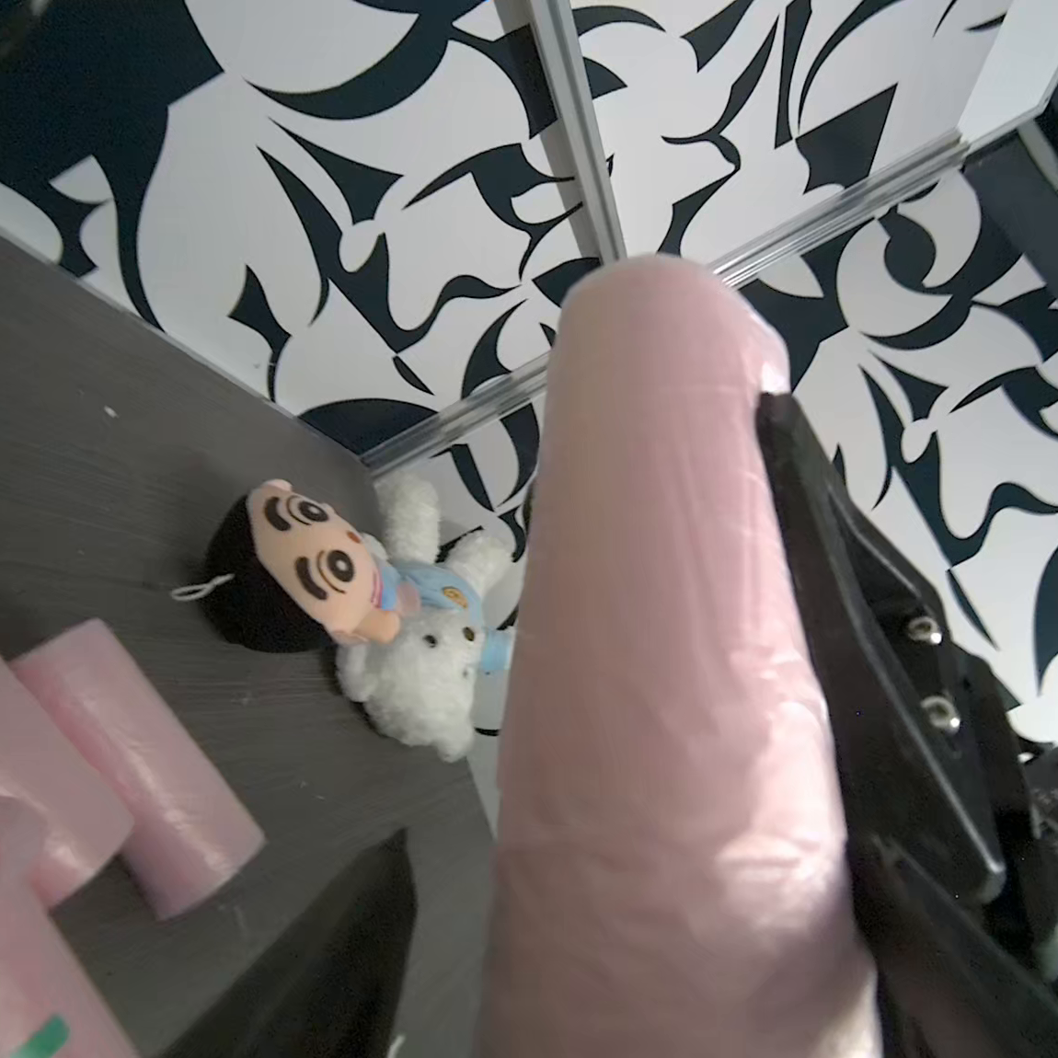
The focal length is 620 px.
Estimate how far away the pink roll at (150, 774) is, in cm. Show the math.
Physical size ≈ 13.8 cm
Edges: (66, 631), (218, 888)
Size in pixels = √((218 − 66)² + (888 − 631)²) = 299 px
Distance = focal length × physical size / size in pixels = 620 × 13.8 / 299 = 28.6 cm
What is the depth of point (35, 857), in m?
0.238
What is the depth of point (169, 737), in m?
0.311
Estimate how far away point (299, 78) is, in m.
0.457
